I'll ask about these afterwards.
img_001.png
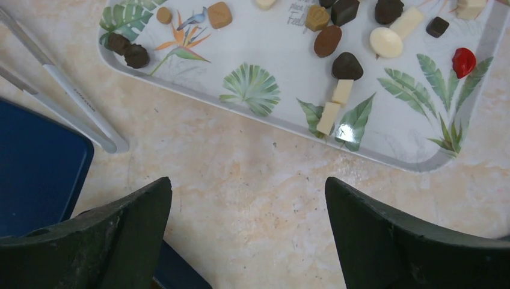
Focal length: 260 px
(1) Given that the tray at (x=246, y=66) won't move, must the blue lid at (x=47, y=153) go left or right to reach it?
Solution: right
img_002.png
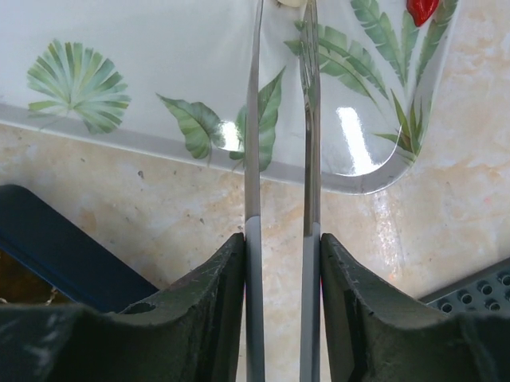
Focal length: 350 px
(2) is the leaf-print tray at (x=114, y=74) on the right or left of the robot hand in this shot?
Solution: left
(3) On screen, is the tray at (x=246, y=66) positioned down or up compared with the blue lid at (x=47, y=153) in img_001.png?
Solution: up
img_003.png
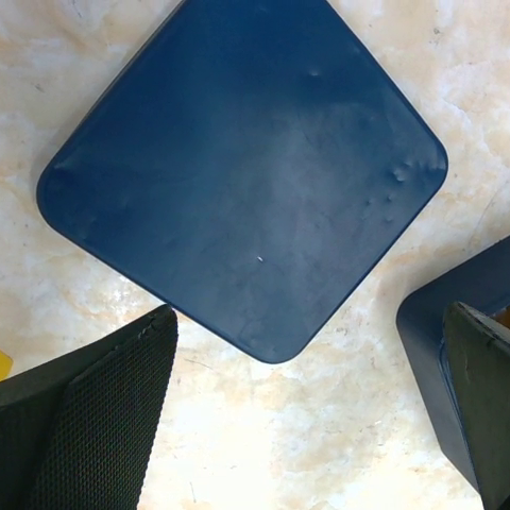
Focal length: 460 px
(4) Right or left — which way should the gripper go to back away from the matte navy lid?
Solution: right
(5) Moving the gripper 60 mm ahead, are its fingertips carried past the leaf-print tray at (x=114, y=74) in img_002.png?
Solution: no
